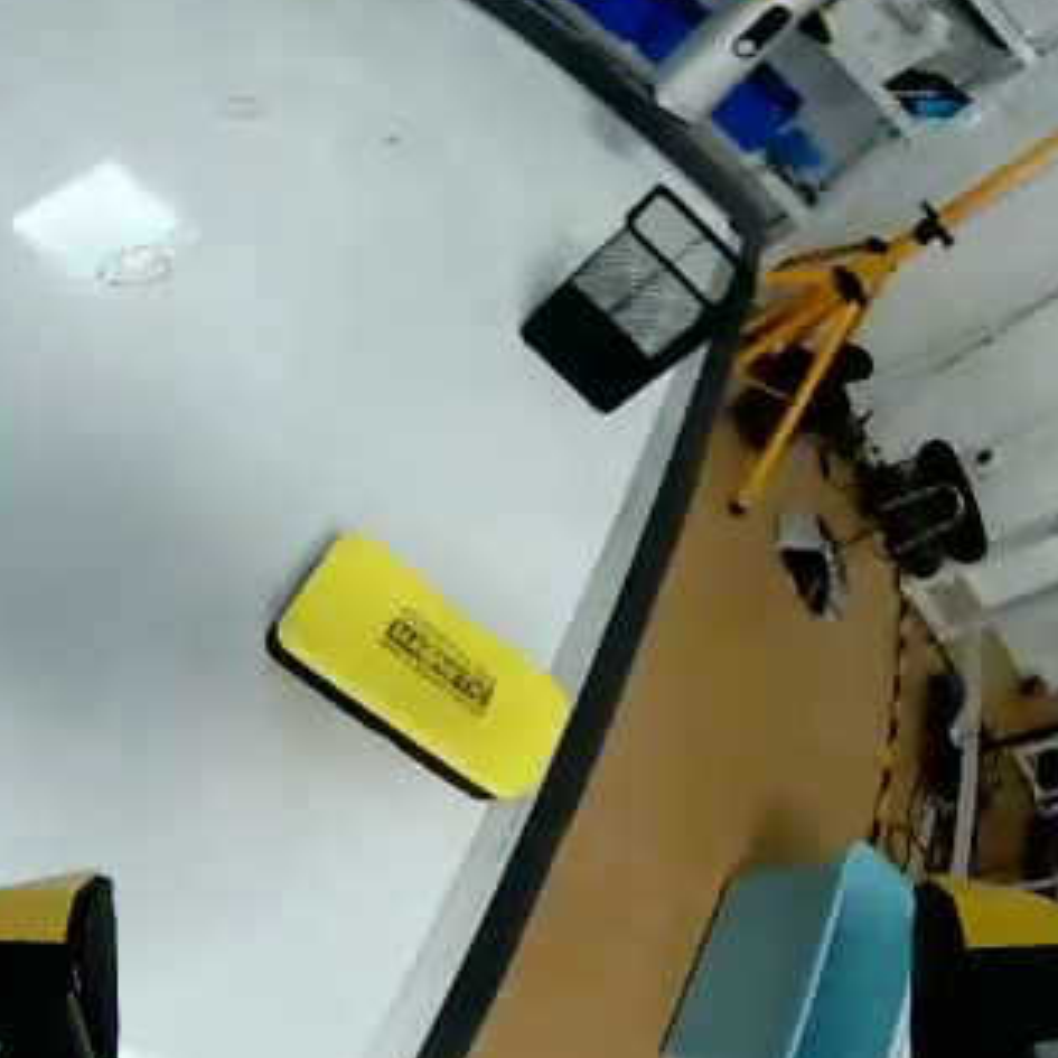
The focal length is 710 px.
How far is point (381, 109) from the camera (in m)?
0.388
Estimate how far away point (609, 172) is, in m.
0.520
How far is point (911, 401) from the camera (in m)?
2.370
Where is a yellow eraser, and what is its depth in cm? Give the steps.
Position in the image: (367, 633)
Edge pixels: (306, 584), (545, 764)
Apparent size = √((545 - 306)² + (764 - 584)²) = 299 px
Physical size ≈ 10.7 cm
Distance from the camera = focal length × physical size / apparent size = 710 × 10.7 / 299 = 25.4 cm
